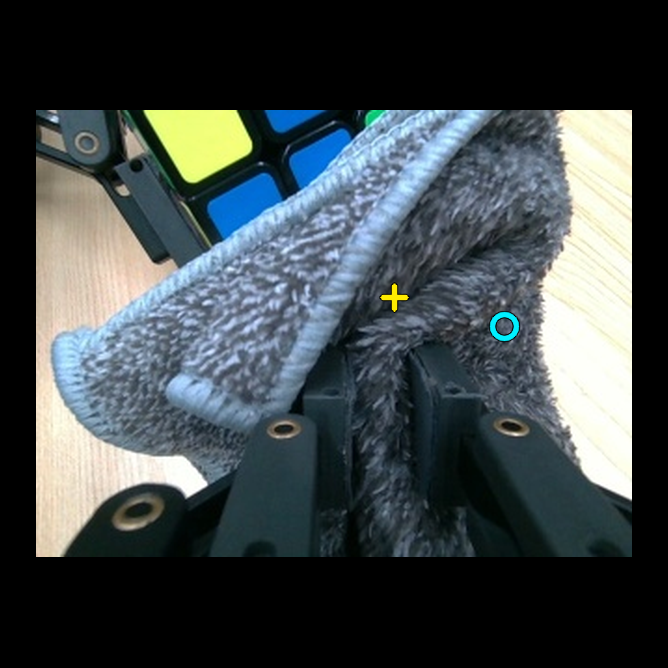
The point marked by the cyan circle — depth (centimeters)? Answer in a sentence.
The point marked by the cyan circle sits about 9.9 cm away.

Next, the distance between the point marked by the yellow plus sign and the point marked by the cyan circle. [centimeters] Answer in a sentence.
I'd say 3.1 cm.

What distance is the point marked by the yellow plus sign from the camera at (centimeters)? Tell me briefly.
Approximately 8.8 cm.

